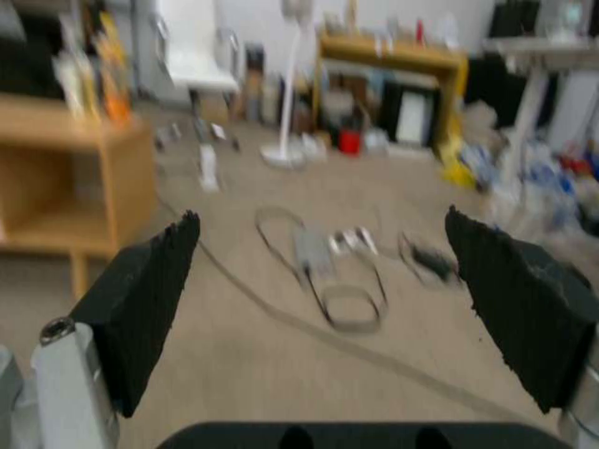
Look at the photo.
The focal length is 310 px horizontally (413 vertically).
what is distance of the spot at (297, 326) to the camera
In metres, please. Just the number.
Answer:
0.956
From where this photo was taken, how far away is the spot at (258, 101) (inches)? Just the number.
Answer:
127.6
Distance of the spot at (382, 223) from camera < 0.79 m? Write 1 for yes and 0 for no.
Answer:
0
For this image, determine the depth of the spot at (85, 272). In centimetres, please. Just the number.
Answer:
92.8
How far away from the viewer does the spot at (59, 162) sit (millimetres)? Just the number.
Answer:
1002
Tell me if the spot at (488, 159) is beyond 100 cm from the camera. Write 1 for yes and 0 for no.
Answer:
1
